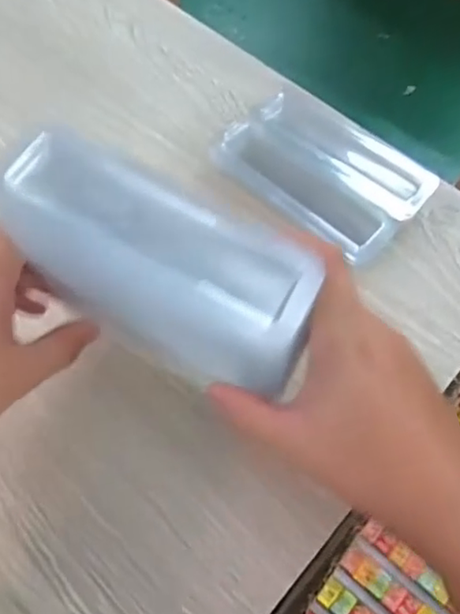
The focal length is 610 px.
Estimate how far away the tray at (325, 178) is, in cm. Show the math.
Opposite edges: (231, 125), (391, 239)
Real size ~ 14.0 cm
Apparent size = sqrt((391 - 231)**2 + (239 - 125)**2) = 196 px
Distance from the camera = focal length * real size / apparent size = 610 * 14.0 / 196 = 43.6 cm
